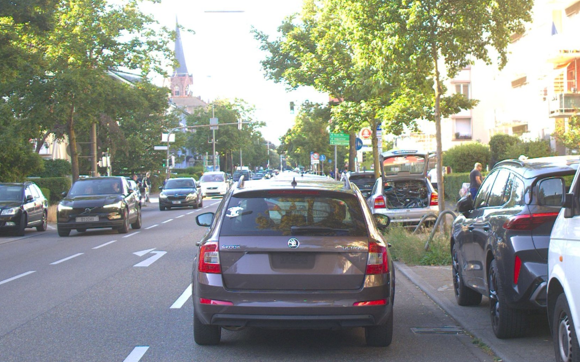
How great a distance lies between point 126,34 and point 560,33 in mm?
25518

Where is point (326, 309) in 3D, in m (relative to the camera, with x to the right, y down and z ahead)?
(0.29, 0.99, 9.38)

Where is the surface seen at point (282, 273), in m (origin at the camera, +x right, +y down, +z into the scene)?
(-0.06, 0.72, 9.47)

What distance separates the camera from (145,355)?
10.1 metres

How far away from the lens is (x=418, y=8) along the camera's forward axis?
20144 millimetres

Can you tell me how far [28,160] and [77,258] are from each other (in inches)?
1094

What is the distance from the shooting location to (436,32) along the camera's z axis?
67.9 feet

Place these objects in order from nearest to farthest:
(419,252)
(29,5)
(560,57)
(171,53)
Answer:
(419,252) < (29,5) < (171,53) < (560,57)

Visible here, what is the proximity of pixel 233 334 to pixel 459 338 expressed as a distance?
2.60 metres

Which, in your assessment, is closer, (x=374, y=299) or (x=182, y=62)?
(x=374, y=299)

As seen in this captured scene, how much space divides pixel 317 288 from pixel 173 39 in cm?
3357

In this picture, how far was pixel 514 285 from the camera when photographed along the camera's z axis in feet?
33.4

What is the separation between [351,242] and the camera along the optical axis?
31.1 feet

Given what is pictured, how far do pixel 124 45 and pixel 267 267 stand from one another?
34148 millimetres

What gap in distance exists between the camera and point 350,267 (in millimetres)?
9482

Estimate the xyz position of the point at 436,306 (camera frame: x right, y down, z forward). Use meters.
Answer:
(1.70, 1.45, 13.94)

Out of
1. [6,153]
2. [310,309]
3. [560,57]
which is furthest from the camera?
[560,57]

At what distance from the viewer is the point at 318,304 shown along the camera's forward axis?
9.35m

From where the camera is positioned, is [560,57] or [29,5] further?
[560,57]

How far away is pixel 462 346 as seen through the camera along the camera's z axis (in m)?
10.6

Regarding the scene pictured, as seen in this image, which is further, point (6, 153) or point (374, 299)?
point (6, 153)

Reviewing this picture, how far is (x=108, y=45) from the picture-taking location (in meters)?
42.9

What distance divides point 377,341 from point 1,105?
33370mm
